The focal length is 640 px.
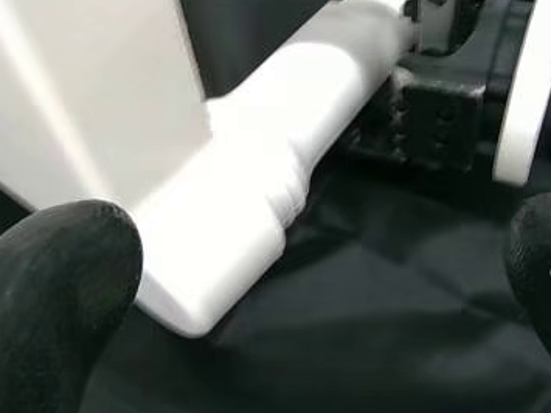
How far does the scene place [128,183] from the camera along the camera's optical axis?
0.15 meters

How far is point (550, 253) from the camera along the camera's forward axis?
0.09m

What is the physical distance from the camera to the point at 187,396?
19.6 centimetres

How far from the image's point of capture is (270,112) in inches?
6.83

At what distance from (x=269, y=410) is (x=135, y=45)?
0.378ft

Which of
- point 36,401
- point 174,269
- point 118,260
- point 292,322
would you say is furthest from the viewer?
point 292,322

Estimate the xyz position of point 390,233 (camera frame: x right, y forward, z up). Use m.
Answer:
(0.040, 0.225, -0.009)

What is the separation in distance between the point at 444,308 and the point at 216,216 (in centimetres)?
8.8

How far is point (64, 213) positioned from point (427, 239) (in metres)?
0.16

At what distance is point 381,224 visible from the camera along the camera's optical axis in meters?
0.23

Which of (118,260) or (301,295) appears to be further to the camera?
(301,295)

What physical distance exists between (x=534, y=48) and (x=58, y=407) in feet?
0.49

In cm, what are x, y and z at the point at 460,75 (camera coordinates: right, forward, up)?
(5.2, 17.9, 3.7)

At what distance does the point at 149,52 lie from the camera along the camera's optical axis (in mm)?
135

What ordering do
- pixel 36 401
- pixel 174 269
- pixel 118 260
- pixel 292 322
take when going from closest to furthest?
pixel 36 401
pixel 118 260
pixel 174 269
pixel 292 322

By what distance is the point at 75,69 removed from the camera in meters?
0.12

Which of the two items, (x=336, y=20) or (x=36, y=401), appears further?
(x=336, y=20)

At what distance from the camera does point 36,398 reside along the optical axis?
2.66 inches

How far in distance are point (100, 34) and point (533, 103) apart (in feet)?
0.37

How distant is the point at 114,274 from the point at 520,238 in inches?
2.40

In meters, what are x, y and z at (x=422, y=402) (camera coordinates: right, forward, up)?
(0.043, 0.190, -0.058)

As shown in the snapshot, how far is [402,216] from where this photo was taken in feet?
0.75

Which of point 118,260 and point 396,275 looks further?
point 396,275
